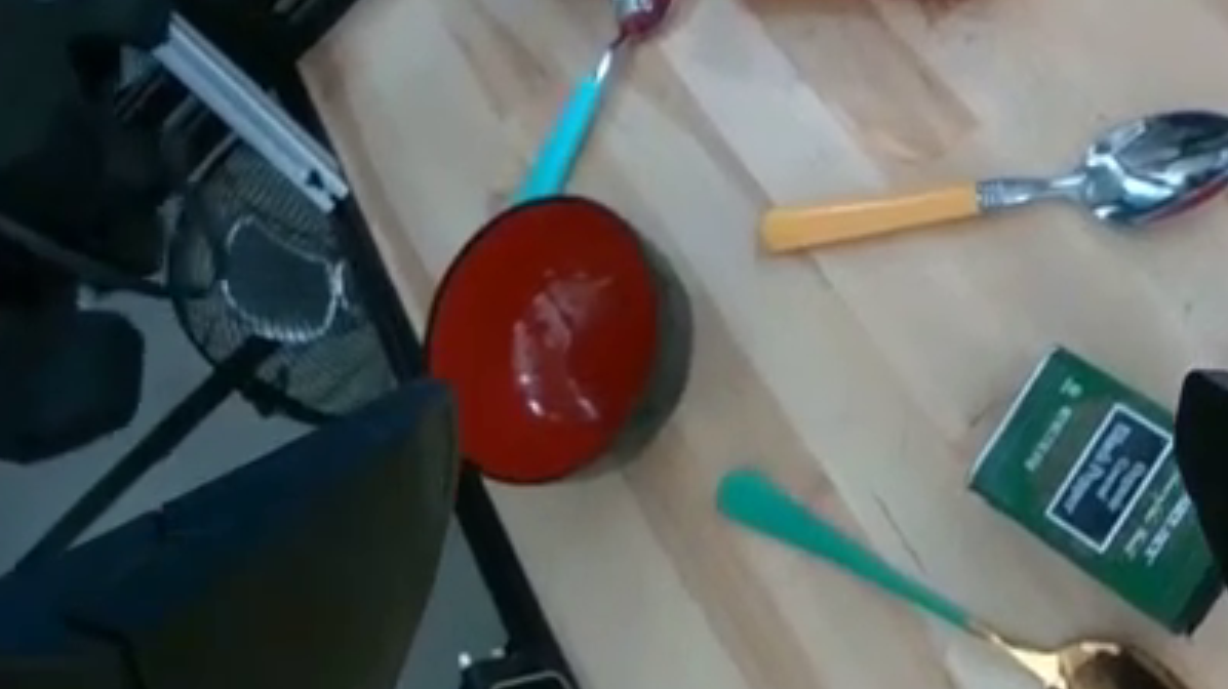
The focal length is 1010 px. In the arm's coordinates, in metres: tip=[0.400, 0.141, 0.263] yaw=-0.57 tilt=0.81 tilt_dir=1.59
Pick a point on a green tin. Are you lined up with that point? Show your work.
Green tin: at (1100, 478)
Spot straight below the gripper: (1186, 516)
Offset right in the image ≈ -0.021 m
Offset up in the image ≈ 0.012 m
Image right, in the arm's axes = (cos(yaw), sin(yaw)) = (cos(-0.57), sin(-0.57)) = (0.842, -0.540)
Image up, in the arm's axes = (-sin(yaw), cos(yaw)) = (0.540, 0.842)
Move = offset right × image right + offset up × image up = -0.021 × (0.842, -0.540) + 0.012 × (0.540, 0.842) = (-0.011, 0.021) m
New position = tip + move = (0.400, 0.141) + (-0.011, 0.021) = (0.389, 0.162) m
Distance to move = √((-0.011)² + 0.021²) = 0.024 m
Lined up (within 0.02 m)? 0.024 ≥ 0.02, so no
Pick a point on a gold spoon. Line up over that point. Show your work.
Gold spoon: at (1001, 635)
Spot straight below the gripper: (1186, 516)
Offset right in the image ≈ -0.063 m
Offset up in the image ≈ -0.038 m
Image right, in the arm's axes = (cos(yaw), sin(yaw)) = (cos(-0.57), sin(-0.57)) = (0.842, -0.540)
Image up, in the arm's axes = (-sin(yaw), cos(yaw)) = (0.540, 0.842)
Move = offset right × image right + offset up × image up = -0.063 × (0.842, -0.540) + (-0.038) × (0.540, 0.842) = (-0.074, 0.002) m
New position = tip + move = (0.400, 0.141) + (-0.074, 0.002) = (0.326, 0.143) m
Distance to move = √((-0.074)² + 0.002²) = 0.074 m
Lined up before the move (within 0.02 m)? 0.074 ≥ 0.02, so no
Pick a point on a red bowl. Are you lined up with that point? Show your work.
Red bowl: at (558, 342)
Spot straight below the gripper: (1186, 516)
Offset right in the image ≈ -0.230 m
Offset up in the image ≈ 0.073 m
Image right, in the arm's axes = (cos(yaw), sin(yaw)) = (cos(-0.57), sin(-0.57)) = (0.842, -0.540)
Image up, in the arm's axes = (-sin(yaw), cos(yaw)) = (0.540, 0.842)
Move = offset right × image right + offset up × image up = -0.230 × (0.842, -0.540) + 0.073 × (0.540, 0.842) = (-0.154, 0.186) m
New position = tip + move = (0.400, 0.141) + (-0.154, 0.186) = (0.246, 0.327) m
Distance to move = √((-0.154)² + 0.186²) = 0.241 m
Lined up (within 0.02 m)? 0.241 ≥ 0.02, so no
